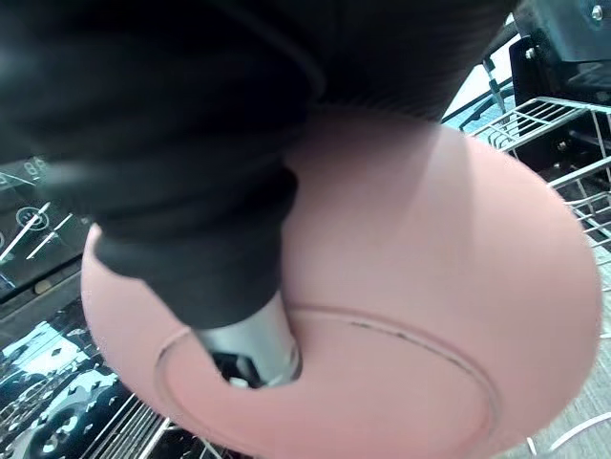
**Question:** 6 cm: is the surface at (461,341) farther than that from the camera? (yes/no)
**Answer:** yes

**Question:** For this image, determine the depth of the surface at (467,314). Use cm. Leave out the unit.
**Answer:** 7.9

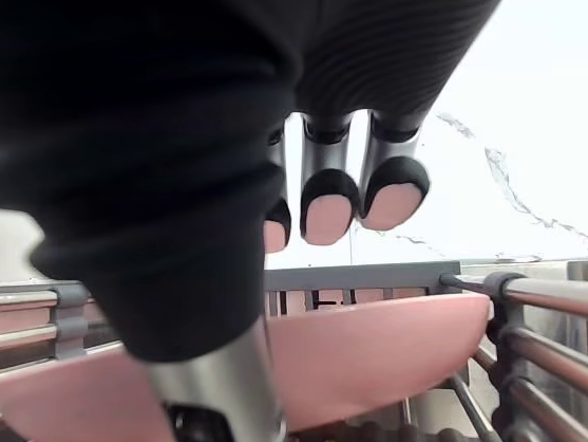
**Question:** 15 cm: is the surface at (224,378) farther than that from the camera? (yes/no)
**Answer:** no

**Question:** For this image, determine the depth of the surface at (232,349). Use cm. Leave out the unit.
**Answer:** 6.4

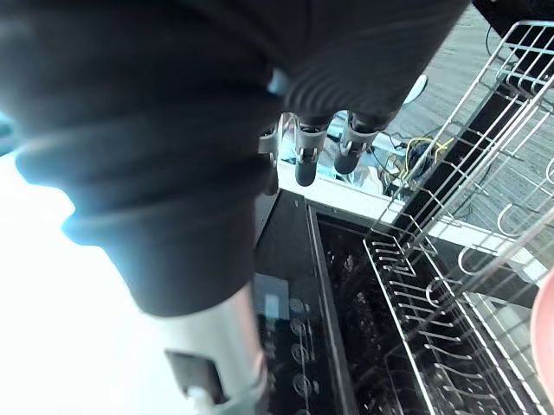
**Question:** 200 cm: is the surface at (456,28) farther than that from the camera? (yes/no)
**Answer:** no

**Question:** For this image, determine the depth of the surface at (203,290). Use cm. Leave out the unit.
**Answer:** 6.9

